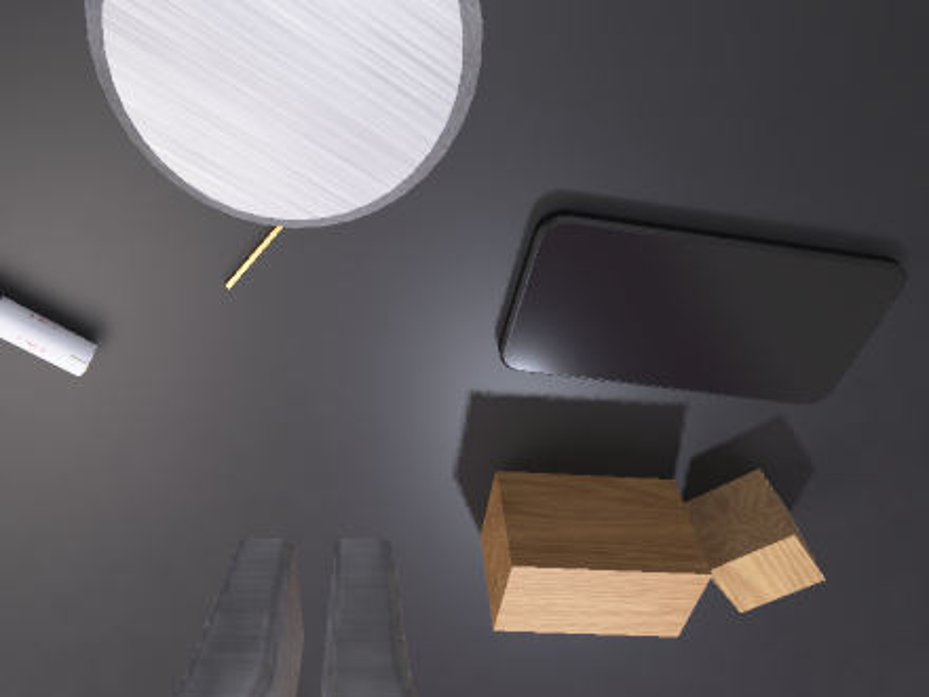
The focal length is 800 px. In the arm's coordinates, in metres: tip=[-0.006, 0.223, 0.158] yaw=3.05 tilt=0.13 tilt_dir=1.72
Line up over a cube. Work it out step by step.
Cube: at (752, 541)
Spot straight below the gripper: (342, 198)
Offset right in the image ≈ 0.171 m
Offset up in the image ≈ -0.206 m
Image right, in the arm's axes = (cos(yaw), sin(yaw)) = (cos(3.05), sin(3.05)) = (-0.996, 0.091)
Image up, in the arm's axes = (-sin(yaw), cos(yaw)) = (-0.091, -0.996)
Move = offset right × image right + offset up × image up = 0.171 × (-0.996, 0.091) + (-0.206) × (-0.091, -0.996) = (-0.152, 0.221) m
New position = tip + move = (-0.006, 0.223) + (-0.152, 0.221) = (-0.158, 0.444) m
Distance to move = √((-0.152)² + 0.221²) = 0.268 m
Already lined up (within 0.02 m)? 0.268 ≥ 0.02, so no
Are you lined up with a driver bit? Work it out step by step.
Driver bit: at (254, 256)
Spot straight below the gripper: (342, 198)
Offset right in the image ≈ -0.039 m
Offset up in the image ≈ -0.075 m
Image right, in the arm's axes = (cos(yaw), sin(yaw)) = (cos(3.05), sin(3.05)) = (-0.996, 0.091)
Image up, in the arm's axes = (-sin(yaw), cos(yaw)) = (-0.091, -0.996)
Move = offset right × image right + offset up × image up = -0.039 × (-0.996, 0.091) + (-0.075) × (-0.091, -0.996) = (0.046, 0.071) m
New position = tip + move = (-0.006, 0.223) + (0.046, 0.071) = (0.040, 0.294) m
Distance to move = √(0.046² + 0.071²) = 0.085 m
Lined up (within 0.02 m)? 0.085 ≥ 0.02, so no
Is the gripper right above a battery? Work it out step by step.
Battery: at (24, 328)
Spot straight below the gripper: (342, 198)
Offset right in the image ≈ -0.129 m
Offset up in the image ≈ -0.098 m
Image right, in the arm's axes = (cos(yaw), sin(yaw)) = (cos(3.05), sin(3.05)) = (-0.996, 0.091)
Image up, in the arm's axes = (-sin(yaw), cos(yaw)) = (-0.091, -0.996)
Move = offset right × image right + offset up × image up = -0.129 × (-0.996, 0.091) + (-0.098) × (-0.091, -0.996) = (0.137, 0.086) m
New position = tip + move = (-0.006, 0.223) + (0.137, 0.086) = (0.131, 0.309) m
Distance to move = √(0.137² + 0.086²) = 0.162 m
Lined up (within 0.02 m)? 0.162 ≥ 0.02, so no
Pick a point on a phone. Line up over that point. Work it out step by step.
Phone: at (693, 309)
Spot straight below the gripper: (342, 198)
Offset right in the image ≈ 0.128 m
Offset up in the image ≈ -0.100 m
Image right, in the arm's axes = (cos(yaw), sin(yaw)) = (cos(3.05), sin(3.05)) = (-0.996, 0.091)
Image up, in the arm's axes = (-sin(yaw), cos(yaw)) = (-0.091, -0.996)
Move = offset right × image right + offset up × image up = 0.128 × (-0.996, 0.091) + (-0.100) × (-0.091, -0.996) = (-0.118, 0.111) m
New position = tip + move = (-0.006, 0.223) + (-0.118, 0.111) = (-0.124, 0.334) m
Distance to move = √((-0.118)² + 0.111²) = 0.162 m
Already lined up (within 0.02 m)? 0.162 ≥ 0.02, so no
